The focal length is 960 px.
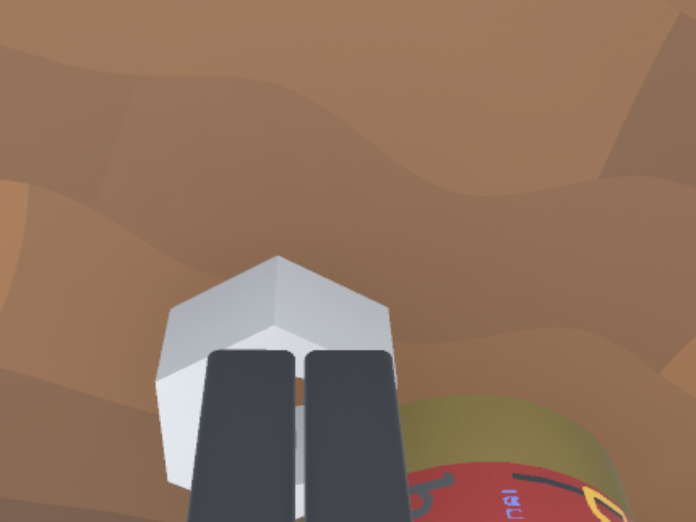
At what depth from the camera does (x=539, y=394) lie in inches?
5.95

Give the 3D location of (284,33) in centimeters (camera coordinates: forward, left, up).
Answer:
(11.8, 0.8, 2.8)

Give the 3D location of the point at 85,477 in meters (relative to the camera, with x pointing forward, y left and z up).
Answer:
(0.158, 0.044, -0.036)

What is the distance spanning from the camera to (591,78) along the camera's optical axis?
0.123 meters

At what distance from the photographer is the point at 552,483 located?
13.7 centimetres

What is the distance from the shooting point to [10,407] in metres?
0.149

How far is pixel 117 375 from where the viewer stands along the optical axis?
0.146 meters

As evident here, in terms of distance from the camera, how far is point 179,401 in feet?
0.418

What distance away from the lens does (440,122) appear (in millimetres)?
125

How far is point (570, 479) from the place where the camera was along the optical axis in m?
0.139

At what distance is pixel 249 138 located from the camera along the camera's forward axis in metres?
0.126

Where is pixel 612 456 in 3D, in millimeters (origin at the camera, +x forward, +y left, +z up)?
(159, -43, -32)
